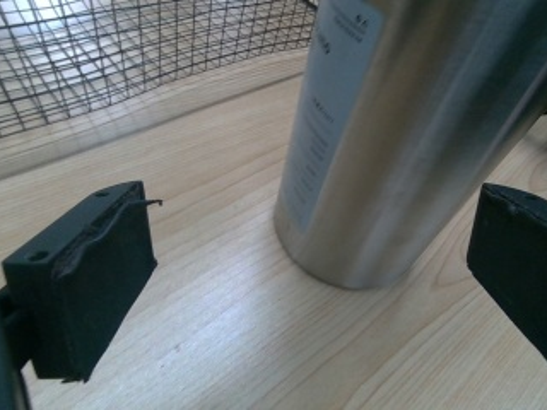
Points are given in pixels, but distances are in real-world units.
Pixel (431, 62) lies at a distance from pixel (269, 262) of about thirteen centimetres.
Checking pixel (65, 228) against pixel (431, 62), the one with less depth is pixel (65, 228).
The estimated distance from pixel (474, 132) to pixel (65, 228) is eleven centimetres.
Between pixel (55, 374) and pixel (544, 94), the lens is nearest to pixel (55, 374).
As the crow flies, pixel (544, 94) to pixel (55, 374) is fourteen centimetres.
